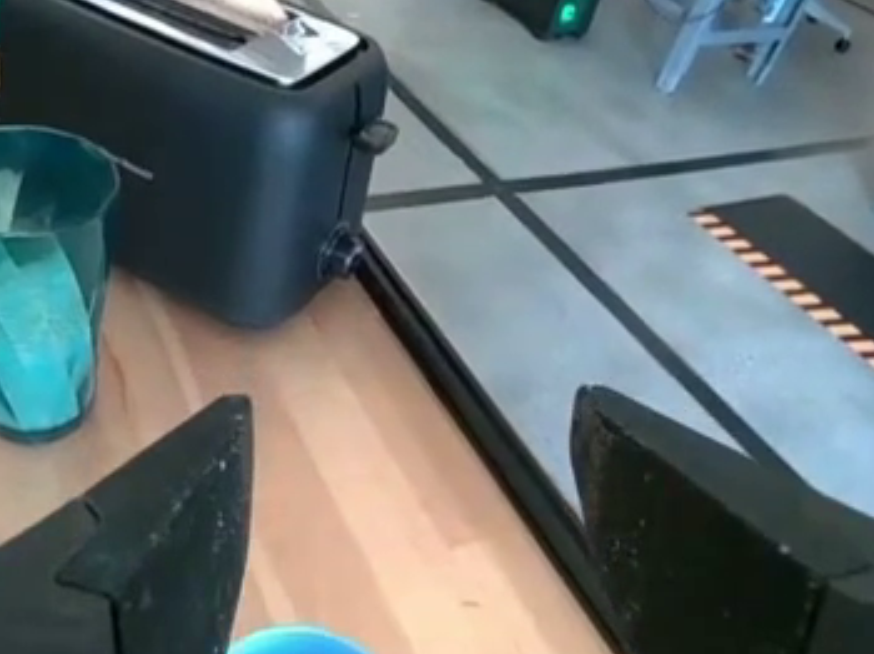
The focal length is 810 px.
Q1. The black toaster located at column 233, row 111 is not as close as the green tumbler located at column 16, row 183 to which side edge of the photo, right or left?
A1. left

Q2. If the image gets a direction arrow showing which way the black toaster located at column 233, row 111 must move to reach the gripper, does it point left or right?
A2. right

